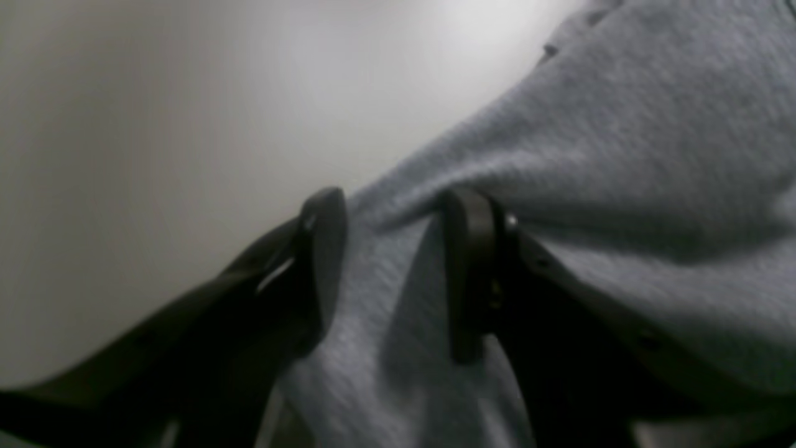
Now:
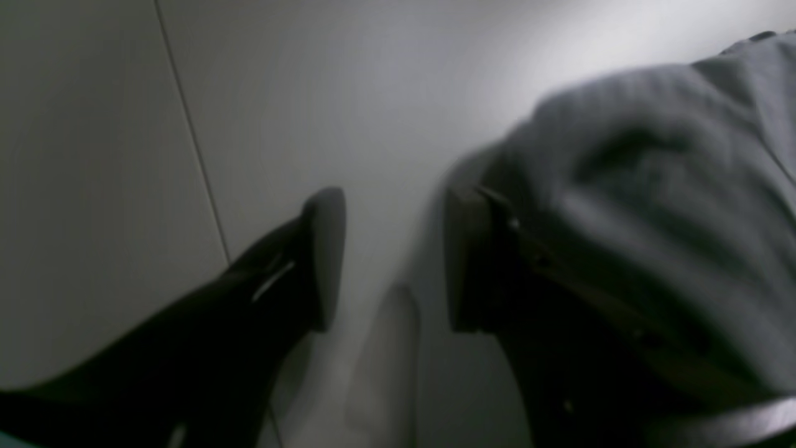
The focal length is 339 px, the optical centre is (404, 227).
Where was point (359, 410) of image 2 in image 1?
out of view
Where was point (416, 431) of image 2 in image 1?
out of view
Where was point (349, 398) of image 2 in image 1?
out of view
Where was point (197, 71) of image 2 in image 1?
out of view
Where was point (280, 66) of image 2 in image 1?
out of view
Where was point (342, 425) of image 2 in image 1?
out of view
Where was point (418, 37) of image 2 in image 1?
out of view
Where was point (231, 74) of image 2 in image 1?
out of view
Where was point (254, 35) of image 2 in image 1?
out of view
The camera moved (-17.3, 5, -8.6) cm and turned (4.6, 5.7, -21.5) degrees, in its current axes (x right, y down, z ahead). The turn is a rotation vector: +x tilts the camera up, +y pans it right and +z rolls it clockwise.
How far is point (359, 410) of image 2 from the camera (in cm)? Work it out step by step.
Match in image 1: out of view, so can't triangulate
Depth ~ 12.8 cm
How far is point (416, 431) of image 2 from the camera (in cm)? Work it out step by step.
Match in image 1: out of view, so can't triangulate
Depth ~ 13.2 cm
